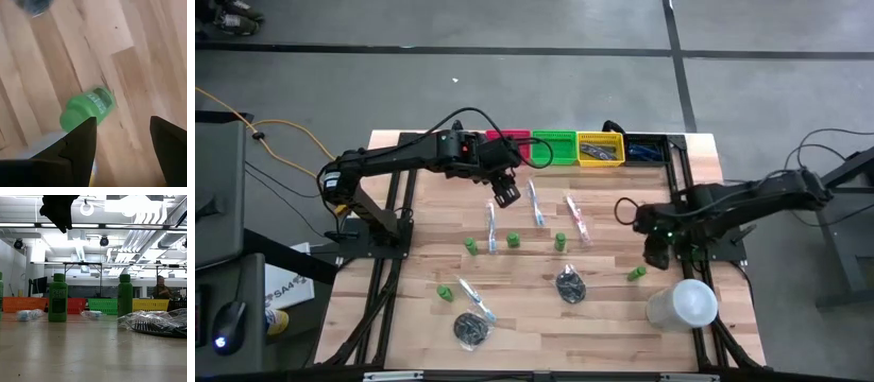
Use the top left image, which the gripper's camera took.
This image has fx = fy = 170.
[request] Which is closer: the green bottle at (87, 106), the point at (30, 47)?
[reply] the green bottle at (87, 106)
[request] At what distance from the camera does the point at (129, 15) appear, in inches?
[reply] roughly 7.8 in
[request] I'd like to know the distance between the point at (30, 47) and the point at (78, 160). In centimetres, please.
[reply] roughly 22.9 cm
